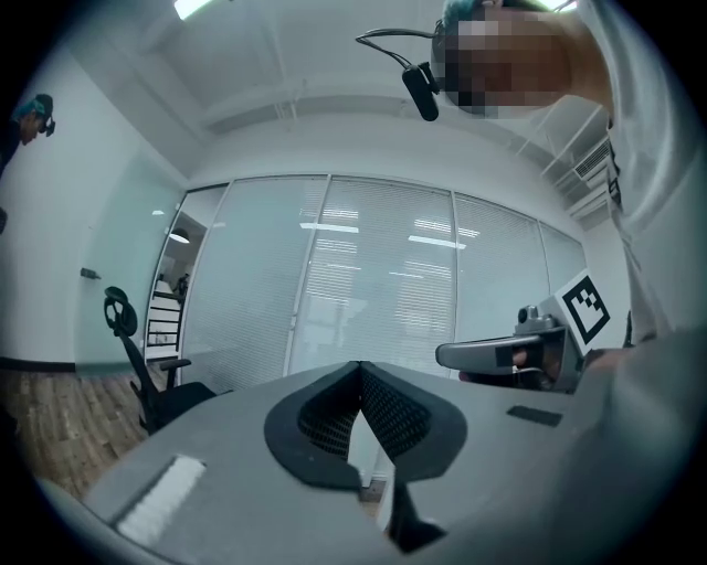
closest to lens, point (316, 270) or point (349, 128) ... point (316, 270)
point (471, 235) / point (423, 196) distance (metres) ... 0.52
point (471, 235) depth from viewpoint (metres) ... 1.19
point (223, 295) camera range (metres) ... 1.14
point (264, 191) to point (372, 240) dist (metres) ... 1.14
